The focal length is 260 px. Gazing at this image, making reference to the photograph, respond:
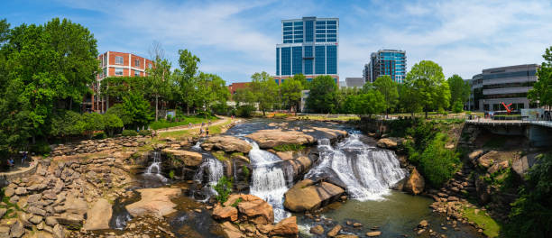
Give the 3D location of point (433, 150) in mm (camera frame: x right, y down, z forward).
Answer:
(18789, 3715, 31484)

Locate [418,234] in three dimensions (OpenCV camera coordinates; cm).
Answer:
(1013, 821, 1869)

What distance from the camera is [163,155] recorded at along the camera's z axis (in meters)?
29.5

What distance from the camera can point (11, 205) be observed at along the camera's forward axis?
1772 cm

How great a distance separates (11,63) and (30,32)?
174 inches

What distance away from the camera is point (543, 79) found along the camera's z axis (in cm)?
2553

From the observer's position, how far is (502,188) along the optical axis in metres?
22.2

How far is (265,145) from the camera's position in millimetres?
33438

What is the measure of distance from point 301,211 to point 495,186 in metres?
17.2

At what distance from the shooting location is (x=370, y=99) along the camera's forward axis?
56.7m

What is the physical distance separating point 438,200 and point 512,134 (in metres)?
13.1

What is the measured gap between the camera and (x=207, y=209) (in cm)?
2139

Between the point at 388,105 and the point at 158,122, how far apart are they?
6109cm

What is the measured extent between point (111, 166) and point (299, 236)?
22.5 meters

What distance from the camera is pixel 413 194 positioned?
2647 centimetres

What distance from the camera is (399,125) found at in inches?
1710

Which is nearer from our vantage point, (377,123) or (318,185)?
(318,185)

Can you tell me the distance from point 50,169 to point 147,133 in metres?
12.6

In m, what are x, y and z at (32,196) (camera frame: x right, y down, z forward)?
(-17.71, 5.66, 19.14)

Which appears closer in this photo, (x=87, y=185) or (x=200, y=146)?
(x=87, y=185)

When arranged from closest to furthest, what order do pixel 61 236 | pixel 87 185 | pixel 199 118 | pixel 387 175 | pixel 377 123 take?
1. pixel 61 236
2. pixel 87 185
3. pixel 387 175
4. pixel 377 123
5. pixel 199 118

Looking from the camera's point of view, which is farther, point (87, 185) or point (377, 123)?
point (377, 123)

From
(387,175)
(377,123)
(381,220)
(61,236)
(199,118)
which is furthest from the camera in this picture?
(199,118)
